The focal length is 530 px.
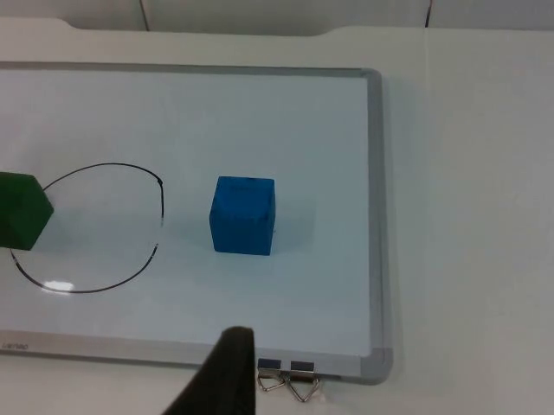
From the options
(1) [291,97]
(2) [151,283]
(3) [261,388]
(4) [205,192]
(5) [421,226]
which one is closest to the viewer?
(3) [261,388]

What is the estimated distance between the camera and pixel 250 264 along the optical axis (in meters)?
0.466

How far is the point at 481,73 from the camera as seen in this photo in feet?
2.092

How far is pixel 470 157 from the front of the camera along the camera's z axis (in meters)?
0.545

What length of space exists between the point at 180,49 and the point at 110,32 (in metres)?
0.114

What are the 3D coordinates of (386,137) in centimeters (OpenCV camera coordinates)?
(11.9, -9.2, 57.1)

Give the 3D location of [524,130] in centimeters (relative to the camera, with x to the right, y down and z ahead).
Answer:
(26.4, -9.8, 56.8)

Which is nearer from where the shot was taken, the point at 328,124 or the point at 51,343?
the point at 51,343

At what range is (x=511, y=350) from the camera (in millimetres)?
408

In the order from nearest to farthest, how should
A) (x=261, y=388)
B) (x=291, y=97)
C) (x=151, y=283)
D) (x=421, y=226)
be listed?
(x=261, y=388) < (x=151, y=283) < (x=421, y=226) < (x=291, y=97)

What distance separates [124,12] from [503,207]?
1.875 feet

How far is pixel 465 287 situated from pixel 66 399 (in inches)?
12.94

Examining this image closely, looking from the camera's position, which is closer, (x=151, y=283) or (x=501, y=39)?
(x=151, y=283)

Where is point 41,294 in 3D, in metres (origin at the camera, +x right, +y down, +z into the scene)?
(-0.202, 0.062, 0.457)

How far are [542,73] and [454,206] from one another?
25.1 cm

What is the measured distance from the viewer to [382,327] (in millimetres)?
421

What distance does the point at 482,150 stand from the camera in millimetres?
552

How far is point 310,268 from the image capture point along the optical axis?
46.0 centimetres

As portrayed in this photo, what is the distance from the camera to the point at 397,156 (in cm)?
55.2

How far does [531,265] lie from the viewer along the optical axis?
0.456m

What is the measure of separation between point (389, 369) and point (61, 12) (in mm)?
669

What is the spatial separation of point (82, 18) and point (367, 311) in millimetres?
605

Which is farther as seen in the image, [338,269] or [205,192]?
[205,192]
